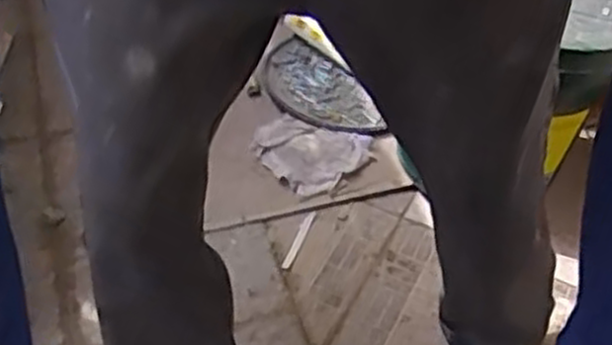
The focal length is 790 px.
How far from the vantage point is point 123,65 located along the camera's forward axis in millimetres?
561

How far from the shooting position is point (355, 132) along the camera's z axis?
129.7 centimetres

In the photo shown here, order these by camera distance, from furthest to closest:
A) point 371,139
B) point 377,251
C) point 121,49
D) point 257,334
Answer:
1. point 371,139
2. point 377,251
3. point 257,334
4. point 121,49

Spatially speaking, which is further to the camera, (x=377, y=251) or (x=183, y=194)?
(x=377, y=251)

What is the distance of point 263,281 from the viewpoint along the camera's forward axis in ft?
3.687

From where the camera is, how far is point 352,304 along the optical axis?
110.3 centimetres

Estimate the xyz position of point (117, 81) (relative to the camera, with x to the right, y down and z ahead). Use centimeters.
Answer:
(-13.5, -6.5, 56.6)

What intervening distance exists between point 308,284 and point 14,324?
2.550 feet

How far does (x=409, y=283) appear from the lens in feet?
3.707

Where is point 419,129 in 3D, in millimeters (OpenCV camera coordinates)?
(102, -39, 706)

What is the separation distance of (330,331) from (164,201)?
1.713 ft

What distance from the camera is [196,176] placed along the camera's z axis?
64.5 cm

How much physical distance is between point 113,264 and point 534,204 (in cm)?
37.7

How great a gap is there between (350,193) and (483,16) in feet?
2.108

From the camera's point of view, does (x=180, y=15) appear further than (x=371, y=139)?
No

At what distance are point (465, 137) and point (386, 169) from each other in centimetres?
62.1

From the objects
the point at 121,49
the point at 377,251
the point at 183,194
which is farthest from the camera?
the point at 377,251

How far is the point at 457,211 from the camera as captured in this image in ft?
2.348

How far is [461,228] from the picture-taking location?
0.733 metres

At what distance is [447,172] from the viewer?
679 millimetres

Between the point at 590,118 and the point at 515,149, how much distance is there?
47.8cm

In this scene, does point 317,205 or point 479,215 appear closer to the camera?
point 479,215

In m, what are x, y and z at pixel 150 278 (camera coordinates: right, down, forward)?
(-0.127, 0.087, 0.651)
